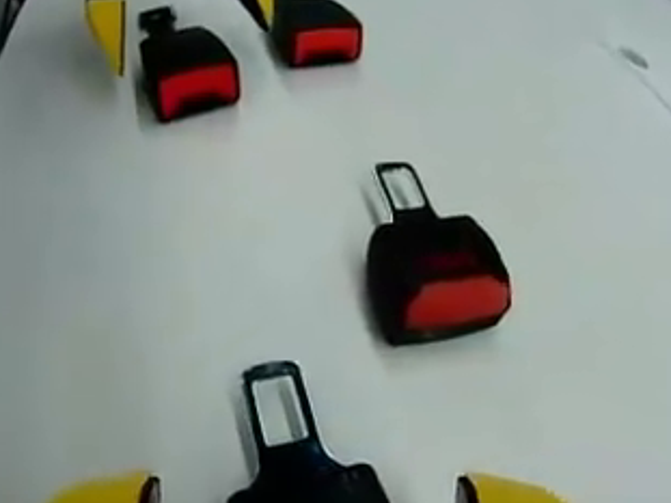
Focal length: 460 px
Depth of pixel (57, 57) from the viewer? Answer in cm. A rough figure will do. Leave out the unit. 29
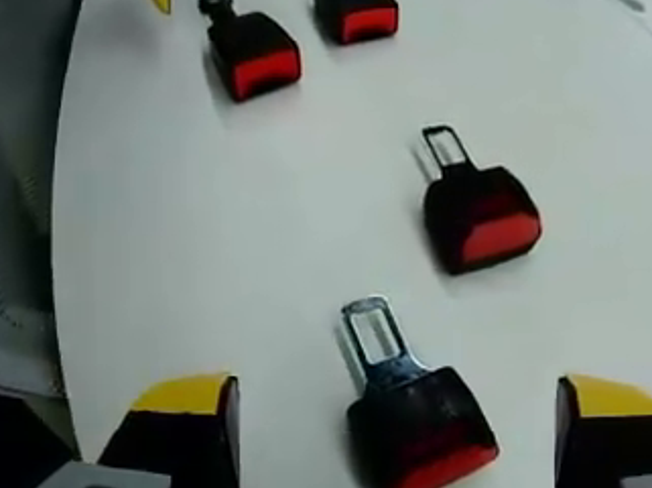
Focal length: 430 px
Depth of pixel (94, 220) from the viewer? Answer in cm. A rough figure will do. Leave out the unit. 23
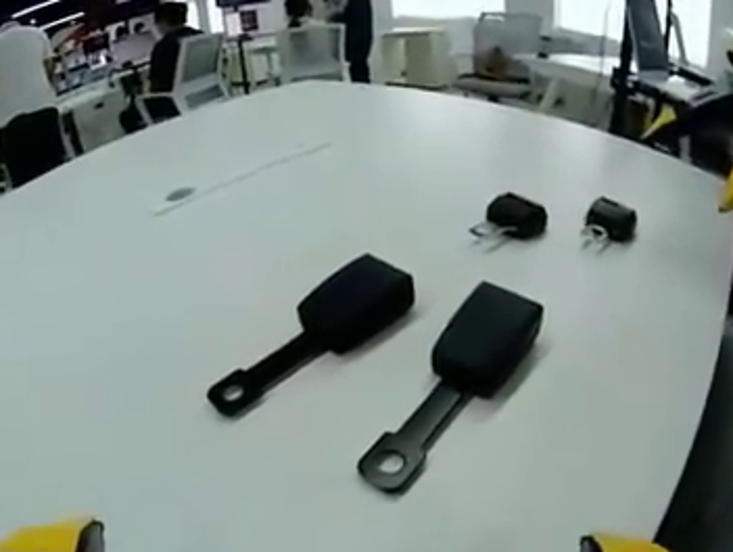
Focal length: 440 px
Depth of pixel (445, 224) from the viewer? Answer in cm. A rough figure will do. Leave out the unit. 43
